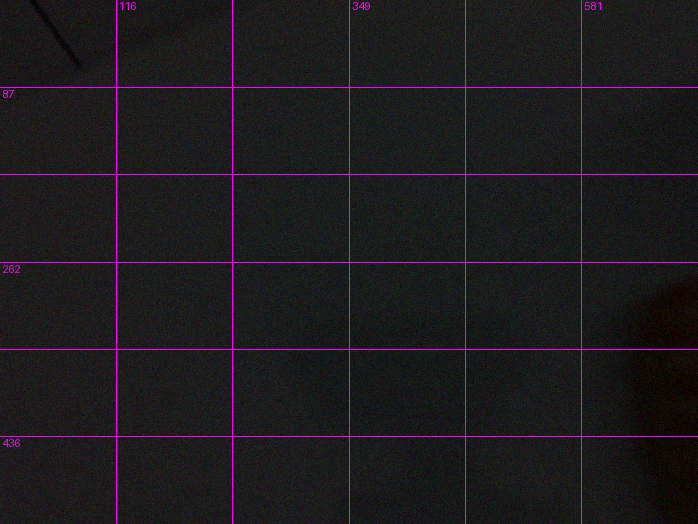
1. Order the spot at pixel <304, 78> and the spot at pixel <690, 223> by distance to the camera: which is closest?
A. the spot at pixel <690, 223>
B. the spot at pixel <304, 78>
A
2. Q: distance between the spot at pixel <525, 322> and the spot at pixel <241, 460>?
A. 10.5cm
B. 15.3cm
B
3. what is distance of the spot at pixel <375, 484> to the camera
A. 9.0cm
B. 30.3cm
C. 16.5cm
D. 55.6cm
B
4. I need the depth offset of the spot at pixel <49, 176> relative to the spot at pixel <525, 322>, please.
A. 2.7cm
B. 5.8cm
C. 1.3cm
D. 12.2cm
D
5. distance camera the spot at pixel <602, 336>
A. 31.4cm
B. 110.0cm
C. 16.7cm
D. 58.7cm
A
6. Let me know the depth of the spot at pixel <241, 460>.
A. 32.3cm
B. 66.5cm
A
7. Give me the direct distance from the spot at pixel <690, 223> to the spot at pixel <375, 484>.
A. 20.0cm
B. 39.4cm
A
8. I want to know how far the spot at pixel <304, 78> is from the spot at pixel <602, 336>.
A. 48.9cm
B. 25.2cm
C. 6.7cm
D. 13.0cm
B
